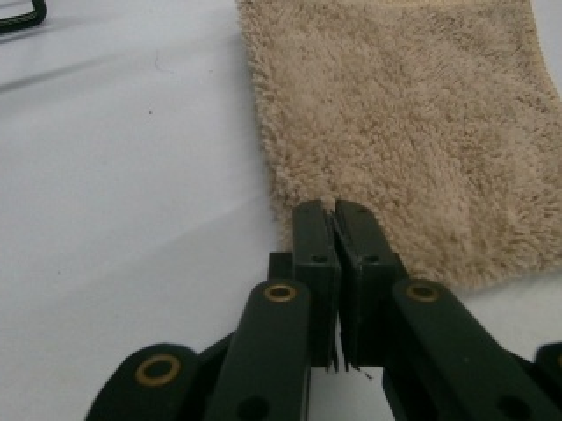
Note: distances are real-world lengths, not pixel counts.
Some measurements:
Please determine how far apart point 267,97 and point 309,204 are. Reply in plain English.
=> I'd say 4 cm.
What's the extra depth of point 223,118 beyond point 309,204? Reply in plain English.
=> Around 4 cm, I think.
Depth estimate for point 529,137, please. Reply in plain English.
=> It's roughly 14 cm from the lens.
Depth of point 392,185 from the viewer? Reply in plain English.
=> Point 392,185 sits about 11 cm away.
